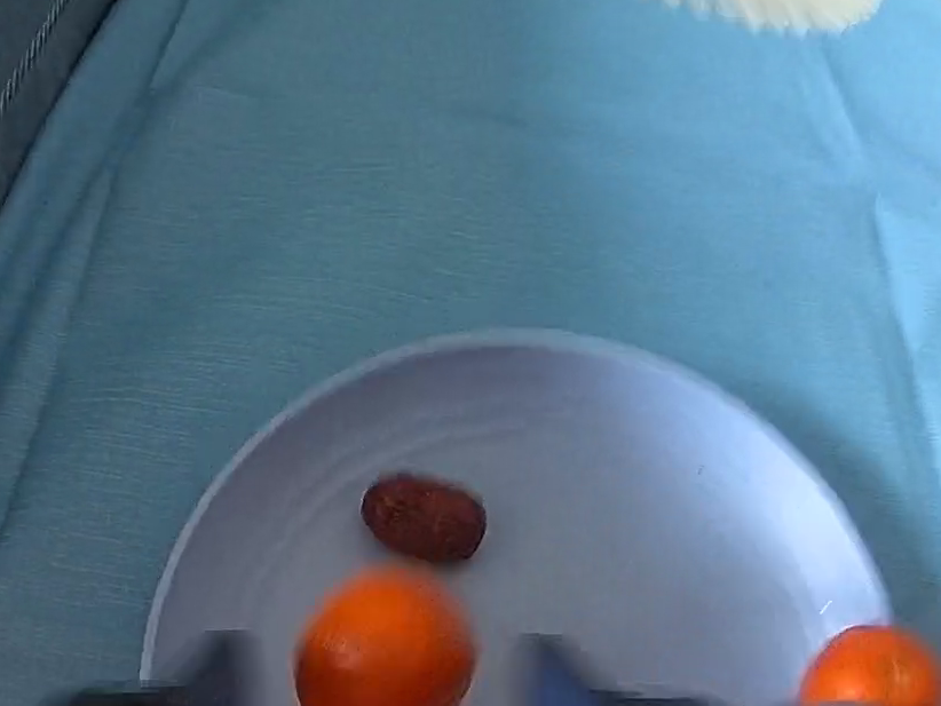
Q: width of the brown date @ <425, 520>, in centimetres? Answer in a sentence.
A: The brown date @ <425, 520> has a width of 2.1 cm.
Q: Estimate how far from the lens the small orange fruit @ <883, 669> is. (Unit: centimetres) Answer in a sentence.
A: The range from the camera to the small orange fruit @ <883, 669> is 17.0 cm.
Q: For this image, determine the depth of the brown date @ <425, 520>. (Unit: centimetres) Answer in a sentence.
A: The brown date @ <425, 520> appears at a camera distance of 22.3 cm.
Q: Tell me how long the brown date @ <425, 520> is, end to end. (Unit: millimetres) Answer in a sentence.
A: At its longest, the brown date @ <425, 520> measures roughly 34 mm.
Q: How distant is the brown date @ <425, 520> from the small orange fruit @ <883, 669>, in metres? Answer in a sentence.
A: From the small orange fruit @ <883, 669> to the brown date @ <425, 520> it is 0.122 m.
